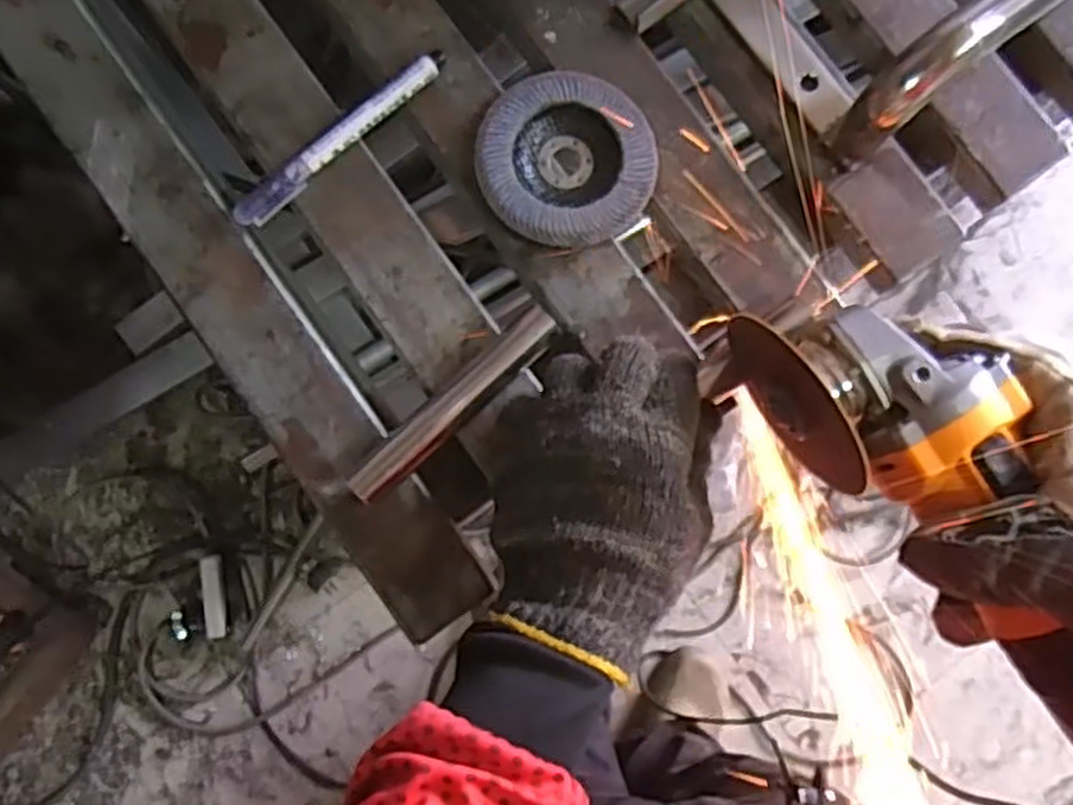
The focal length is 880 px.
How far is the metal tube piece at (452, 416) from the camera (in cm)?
43.1
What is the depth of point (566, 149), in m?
0.45
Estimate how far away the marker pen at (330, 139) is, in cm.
44.7
